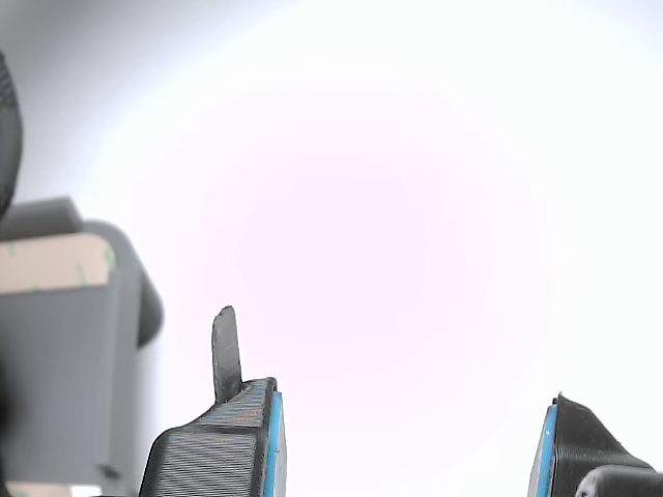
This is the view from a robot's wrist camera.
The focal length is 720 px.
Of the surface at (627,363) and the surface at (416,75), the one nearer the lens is the surface at (627,363).
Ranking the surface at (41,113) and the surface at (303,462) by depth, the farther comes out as the surface at (41,113).
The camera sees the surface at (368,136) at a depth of 414 mm.
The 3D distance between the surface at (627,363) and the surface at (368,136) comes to 198 mm.
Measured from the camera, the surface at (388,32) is 465 mm away.
